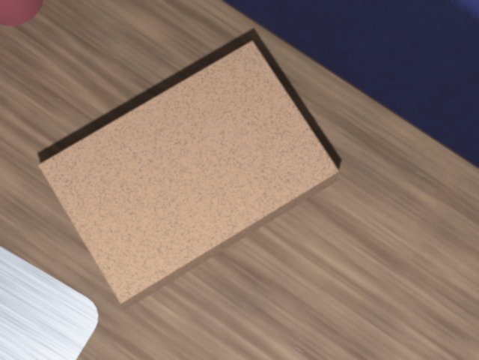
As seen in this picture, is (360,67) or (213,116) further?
(360,67)

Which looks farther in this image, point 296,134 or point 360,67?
point 360,67

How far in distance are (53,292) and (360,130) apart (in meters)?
0.245

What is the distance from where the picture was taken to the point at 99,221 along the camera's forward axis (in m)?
0.783

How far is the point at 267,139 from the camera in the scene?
798mm

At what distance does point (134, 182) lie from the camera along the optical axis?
0.790 metres

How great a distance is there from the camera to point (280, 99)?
0.806 meters

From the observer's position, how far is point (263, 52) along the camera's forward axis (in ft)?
2.778

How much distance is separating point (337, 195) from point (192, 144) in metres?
0.109

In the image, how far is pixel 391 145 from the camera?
2.718ft

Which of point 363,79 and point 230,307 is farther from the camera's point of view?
point 363,79

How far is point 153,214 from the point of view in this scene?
78.4 cm

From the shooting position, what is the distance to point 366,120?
2.734 ft

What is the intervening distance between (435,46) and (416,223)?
0.757 meters

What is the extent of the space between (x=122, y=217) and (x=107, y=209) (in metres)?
0.012

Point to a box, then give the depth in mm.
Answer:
(188, 173), 792 mm

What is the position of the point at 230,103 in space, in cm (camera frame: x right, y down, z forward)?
(-0.7, -5.3, 80.5)

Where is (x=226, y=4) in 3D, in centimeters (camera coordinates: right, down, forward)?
(-1.0, -13.0, 85.7)
